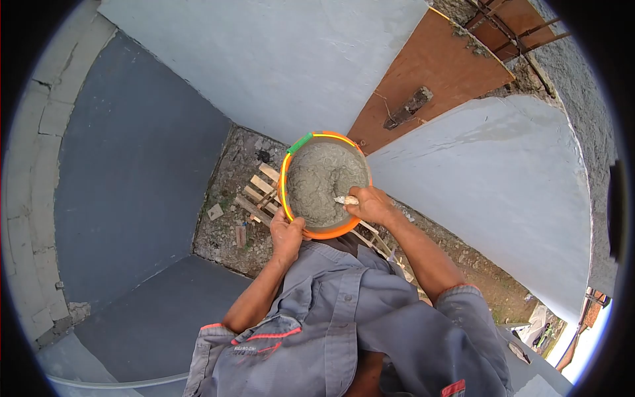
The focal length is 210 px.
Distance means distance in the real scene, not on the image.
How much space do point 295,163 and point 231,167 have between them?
2.184 meters

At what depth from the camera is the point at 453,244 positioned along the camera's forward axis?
2681 millimetres

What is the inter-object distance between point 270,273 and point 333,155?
14.56 inches

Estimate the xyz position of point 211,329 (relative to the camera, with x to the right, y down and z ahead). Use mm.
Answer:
(-188, 222, 300)

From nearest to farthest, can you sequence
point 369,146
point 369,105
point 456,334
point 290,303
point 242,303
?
point 456,334, point 290,303, point 242,303, point 369,105, point 369,146

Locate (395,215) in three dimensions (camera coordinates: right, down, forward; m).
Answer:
(0.190, 0.011, 0.441)

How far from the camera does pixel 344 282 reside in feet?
1.035

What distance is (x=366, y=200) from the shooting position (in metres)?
0.476

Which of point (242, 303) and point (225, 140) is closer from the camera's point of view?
point (242, 303)

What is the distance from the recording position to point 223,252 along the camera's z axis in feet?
8.364

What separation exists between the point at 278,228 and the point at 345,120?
0.705 m

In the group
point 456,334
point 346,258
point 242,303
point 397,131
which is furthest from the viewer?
point 397,131

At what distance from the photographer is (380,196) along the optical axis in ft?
1.598

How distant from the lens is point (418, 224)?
8.886 ft

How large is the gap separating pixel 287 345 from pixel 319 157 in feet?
1.622

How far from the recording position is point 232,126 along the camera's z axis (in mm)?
2347

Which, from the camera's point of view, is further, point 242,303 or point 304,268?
point 304,268

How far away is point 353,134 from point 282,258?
2.741ft

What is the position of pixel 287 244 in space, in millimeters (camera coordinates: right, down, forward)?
(-52, 70, 423)

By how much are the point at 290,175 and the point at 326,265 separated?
257mm

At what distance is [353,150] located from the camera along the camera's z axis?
56.8 cm

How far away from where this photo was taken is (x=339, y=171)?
606 millimetres

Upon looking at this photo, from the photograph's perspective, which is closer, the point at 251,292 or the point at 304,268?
the point at 251,292
